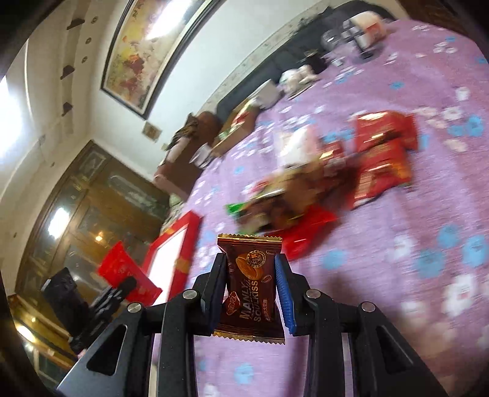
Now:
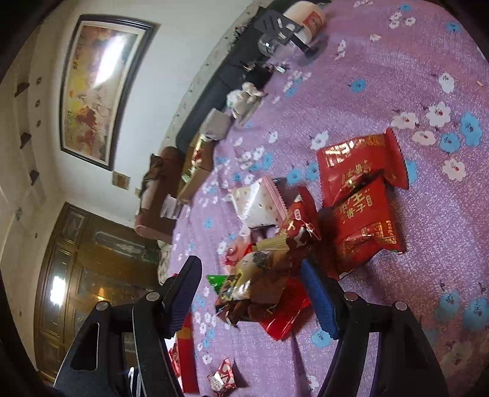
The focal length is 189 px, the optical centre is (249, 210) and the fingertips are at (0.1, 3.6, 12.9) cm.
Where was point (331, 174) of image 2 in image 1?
[361, 132]
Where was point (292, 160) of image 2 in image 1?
[331, 126]
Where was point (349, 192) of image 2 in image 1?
[373, 143]
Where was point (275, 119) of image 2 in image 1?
[322, 97]
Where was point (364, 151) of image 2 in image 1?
[389, 119]
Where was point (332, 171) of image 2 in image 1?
[362, 130]
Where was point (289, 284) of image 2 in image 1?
[311, 207]
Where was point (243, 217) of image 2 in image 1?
[280, 156]
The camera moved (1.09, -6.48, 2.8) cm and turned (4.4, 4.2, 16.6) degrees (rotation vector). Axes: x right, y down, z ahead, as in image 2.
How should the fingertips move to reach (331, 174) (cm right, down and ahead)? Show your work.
In image 1: (361, 132)
Lens distortion: too large to triangulate
Depth by eye ≈ 13.5 cm
Right of the camera ≈ 6.4 cm
Down from the camera ≈ -2.8 cm
Offset = (right, down, depth) - fingertips = (6.4, -2.8, 13.5) - (0.1, 3.6, 12.9) = (6.3, -6.4, 0.6) cm
Would the fingertips close on that exact spot? no
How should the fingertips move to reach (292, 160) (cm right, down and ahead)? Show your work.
In image 1: (331, 126)
Lens distortion: too large to triangulate
Depth by eye ≈ 21.1 cm
Right of the camera ≈ 5.1 cm
Down from the camera ≈ -5.8 cm
Offset = (right, down, depth) - fingertips = (5.1, -5.8, 21.1) - (0.1, 3.6, 12.9) = (5.0, -9.4, 8.2) cm
Would the fingertips close on that exact spot? no
